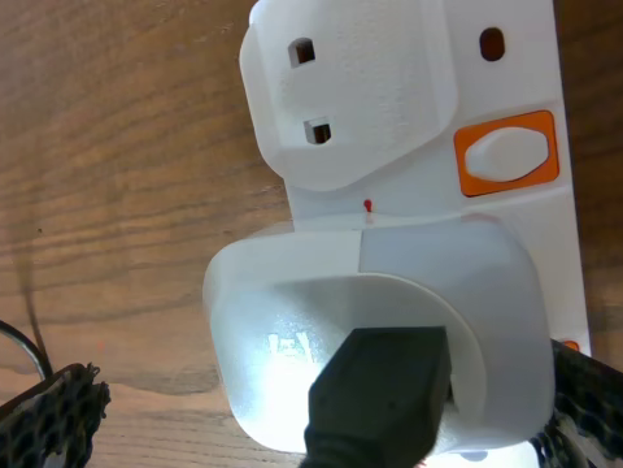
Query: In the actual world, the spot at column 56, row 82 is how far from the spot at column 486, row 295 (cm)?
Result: It comes to 16.8 cm.
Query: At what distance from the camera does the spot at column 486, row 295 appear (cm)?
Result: The depth is 7.1 cm.
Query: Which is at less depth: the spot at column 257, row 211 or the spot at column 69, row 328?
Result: The spot at column 257, row 211 is closer.
